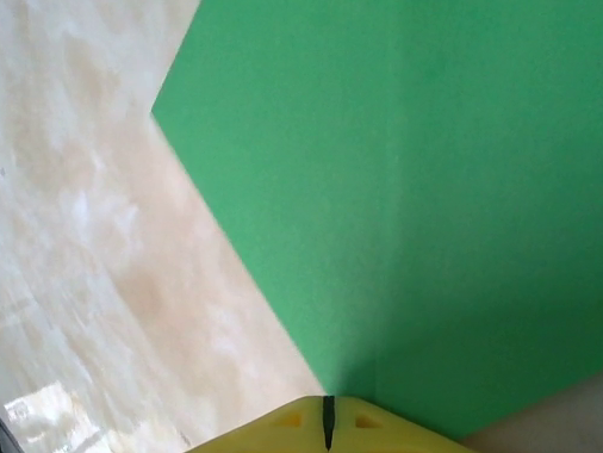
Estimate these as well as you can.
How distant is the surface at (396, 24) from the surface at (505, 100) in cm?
2.1 centimetres.
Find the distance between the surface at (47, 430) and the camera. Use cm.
24.1 centimetres.
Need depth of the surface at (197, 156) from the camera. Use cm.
11.1 centimetres.
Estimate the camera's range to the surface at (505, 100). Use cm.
6.3 centimetres.
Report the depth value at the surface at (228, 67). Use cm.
9.8 centimetres.
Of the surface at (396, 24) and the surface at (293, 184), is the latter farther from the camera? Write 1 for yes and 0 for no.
1
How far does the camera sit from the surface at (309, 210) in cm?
9.1 centimetres.
